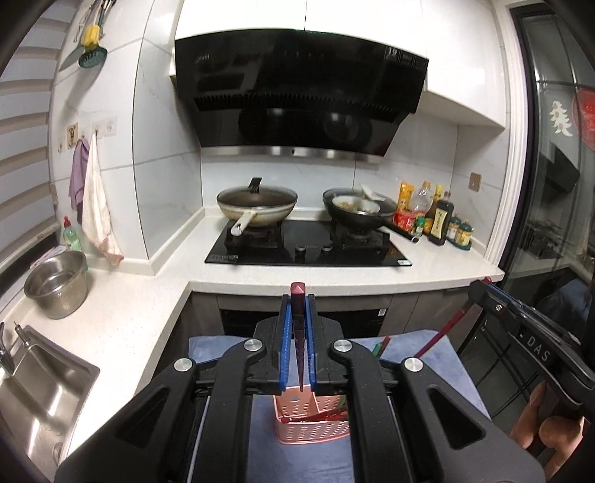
1. What depth would a depth sensor at the camera report for the point at (350, 244)? Use centimeters. Number only.
90.9
2. How far is the point at (247, 315) from me, looking through this camera? Use centimeters. Number only.
73.1
3. What's the camera depth reading for the point at (454, 215)? Use centimeters. Number only.
106.2
